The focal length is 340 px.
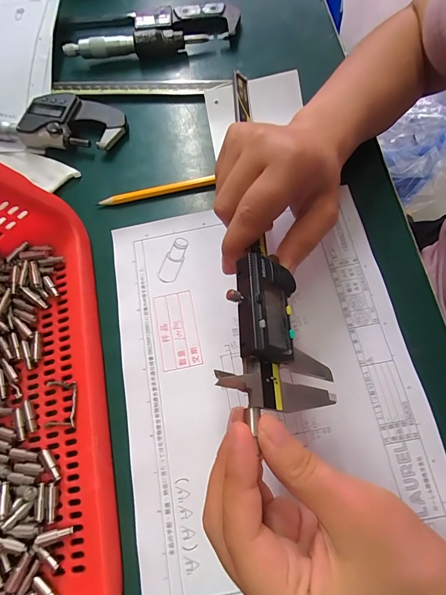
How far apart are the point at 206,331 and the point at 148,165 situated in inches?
6.64

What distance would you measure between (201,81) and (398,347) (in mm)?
304

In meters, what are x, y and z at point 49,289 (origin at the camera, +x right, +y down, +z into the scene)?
(-0.136, -0.006, 0.265)

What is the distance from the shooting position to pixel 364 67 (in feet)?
0.886

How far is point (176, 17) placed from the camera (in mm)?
352

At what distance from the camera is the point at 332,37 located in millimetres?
345

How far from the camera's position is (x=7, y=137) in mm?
321

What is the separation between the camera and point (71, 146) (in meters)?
0.319

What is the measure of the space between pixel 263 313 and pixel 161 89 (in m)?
0.281

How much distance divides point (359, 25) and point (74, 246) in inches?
74.41

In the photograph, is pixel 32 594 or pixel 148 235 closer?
pixel 32 594

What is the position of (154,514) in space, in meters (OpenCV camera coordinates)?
(-0.046, 0.146, 0.227)

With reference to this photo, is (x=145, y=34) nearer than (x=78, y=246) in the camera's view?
No

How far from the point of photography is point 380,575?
125mm

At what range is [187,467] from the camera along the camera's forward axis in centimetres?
23.6

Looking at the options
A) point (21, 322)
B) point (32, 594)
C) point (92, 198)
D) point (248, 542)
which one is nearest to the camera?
point (248, 542)

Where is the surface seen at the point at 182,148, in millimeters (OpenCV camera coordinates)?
(-38, -141, 318)

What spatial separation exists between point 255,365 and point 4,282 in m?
0.223

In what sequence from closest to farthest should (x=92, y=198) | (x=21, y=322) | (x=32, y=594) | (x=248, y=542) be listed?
(x=248, y=542) → (x=32, y=594) → (x=21, y=322) → (x=92, y=198)

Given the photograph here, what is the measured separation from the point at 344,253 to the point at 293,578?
0.708 feet

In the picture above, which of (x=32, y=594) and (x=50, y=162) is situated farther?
(x=50, y=162)

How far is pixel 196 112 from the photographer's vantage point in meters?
0.329

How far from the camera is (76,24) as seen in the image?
36.8 centimetres
